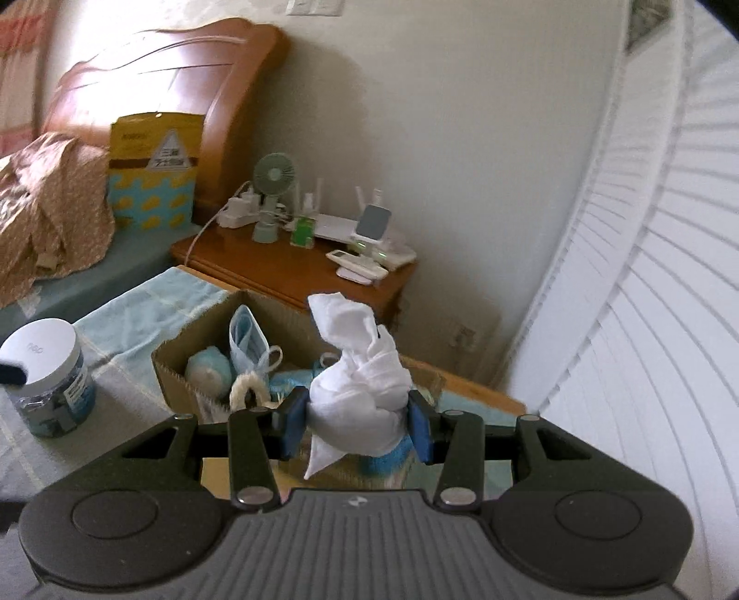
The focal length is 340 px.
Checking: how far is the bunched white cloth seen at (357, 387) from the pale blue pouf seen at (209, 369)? 19.9 cm
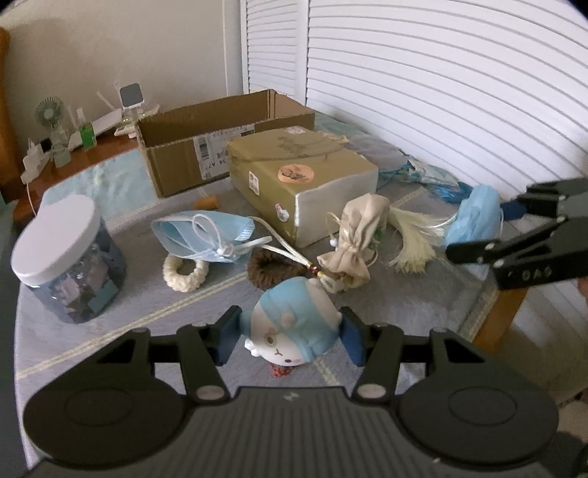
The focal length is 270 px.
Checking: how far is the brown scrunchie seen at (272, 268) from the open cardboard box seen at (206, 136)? 17.2 cm
